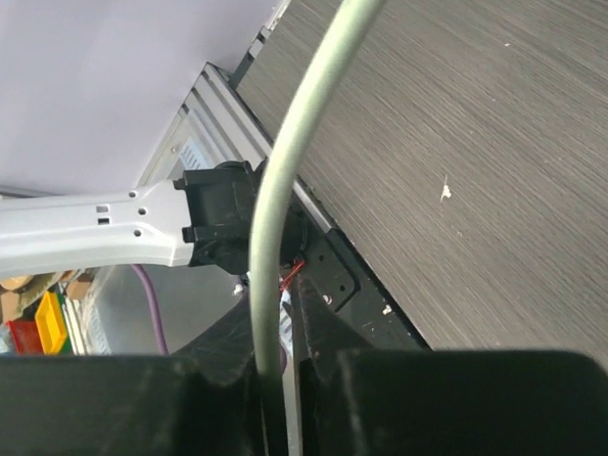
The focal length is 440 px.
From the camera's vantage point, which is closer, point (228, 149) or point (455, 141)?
point (455, 141)

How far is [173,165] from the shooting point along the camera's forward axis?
2.190 ft

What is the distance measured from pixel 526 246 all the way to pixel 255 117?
35.8 cm

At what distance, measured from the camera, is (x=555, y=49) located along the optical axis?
1.111 feet

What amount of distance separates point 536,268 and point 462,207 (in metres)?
0.075

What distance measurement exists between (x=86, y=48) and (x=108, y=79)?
50mm

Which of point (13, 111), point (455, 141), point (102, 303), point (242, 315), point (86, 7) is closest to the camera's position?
point (242, 315)

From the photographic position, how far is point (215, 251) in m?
0.368

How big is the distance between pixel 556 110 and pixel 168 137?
536 mm

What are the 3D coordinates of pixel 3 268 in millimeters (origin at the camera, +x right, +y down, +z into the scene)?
(-208, 28, 298)

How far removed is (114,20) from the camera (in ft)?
1.760

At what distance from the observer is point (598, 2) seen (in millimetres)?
323

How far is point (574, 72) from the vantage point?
32.9 cm

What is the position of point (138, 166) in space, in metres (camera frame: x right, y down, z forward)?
(-0.271, -0.101, 0.715)

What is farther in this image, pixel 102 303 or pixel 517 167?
pixel 102 303

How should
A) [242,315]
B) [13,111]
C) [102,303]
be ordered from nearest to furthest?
[242,315] → [13,111] → [102,303]

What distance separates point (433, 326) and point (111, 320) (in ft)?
1.888

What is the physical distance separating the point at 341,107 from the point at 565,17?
20.9cm

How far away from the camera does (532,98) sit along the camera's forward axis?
0.346 m

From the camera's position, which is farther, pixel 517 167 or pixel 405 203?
pixel 405 203

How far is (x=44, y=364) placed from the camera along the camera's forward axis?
33mm

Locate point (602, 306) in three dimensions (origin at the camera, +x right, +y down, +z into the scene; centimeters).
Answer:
(20.2, 5.3, 30.2)

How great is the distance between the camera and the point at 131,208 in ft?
1.108
